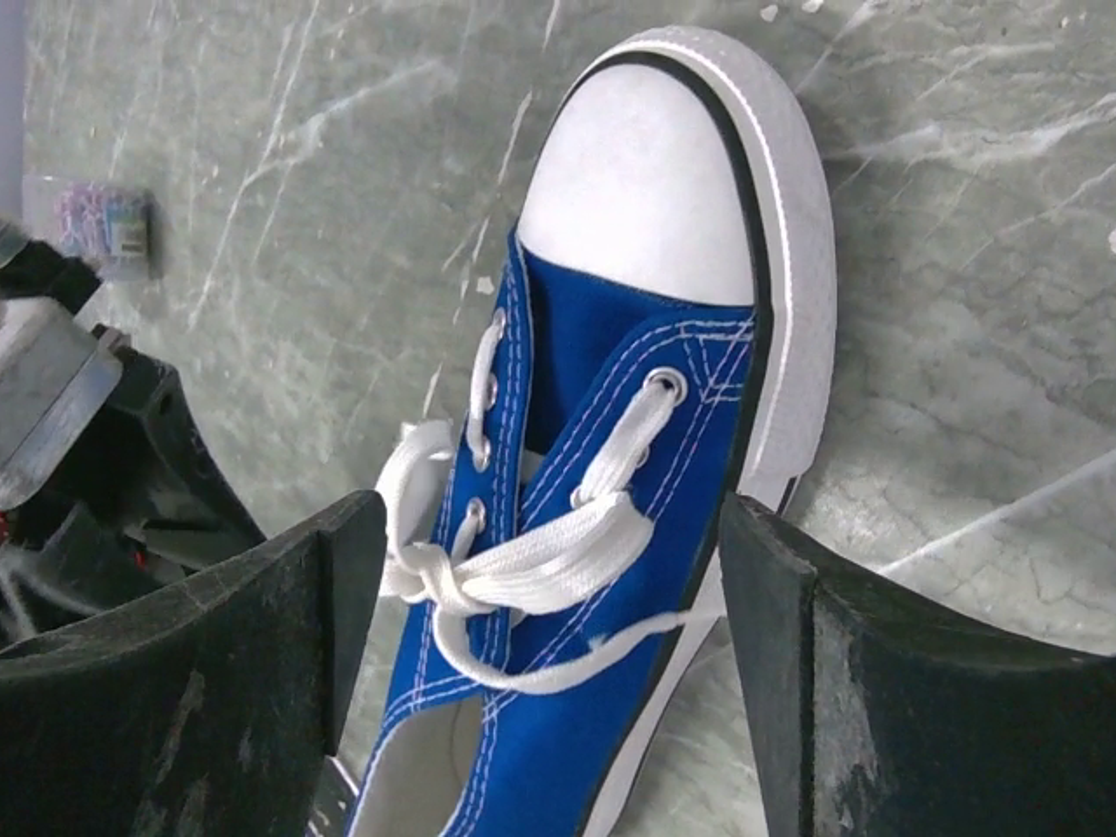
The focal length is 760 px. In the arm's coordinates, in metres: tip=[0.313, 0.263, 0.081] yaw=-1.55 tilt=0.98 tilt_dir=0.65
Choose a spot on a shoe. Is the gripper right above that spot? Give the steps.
Shoe: pixel (656, 356)
Spot straight below the gripper: (636, 485)
Gap right in the picture ≈ 0.003 m
Gap up in the picture ≈ 0.029 m
Picture right, in the arm's axes = (cos(yaw), sin(yaw)) = (cos(-1.55), sin(-1.55)) = (0.021, -1.000)
Picture up, in the arm's axes = (-sin(yaw), cos(yaw)) = (1.000, 0.021)
Move = gap right * picture right + gap up * picture up = 0.003 * (0.021, -1.000) + 0.029 * (1.000, 0.021) = (0.029, -0.002) m
Goal = tip + move = (0.313, 0.263) + (0.029, -0.002) = (0.342, 0.261) m
Distance to move = sqrt(0.029^2 + (-0.002)^2) = 0.029 m
Lined up (within 0.02 m)? 0.029 >= 0.02, so no
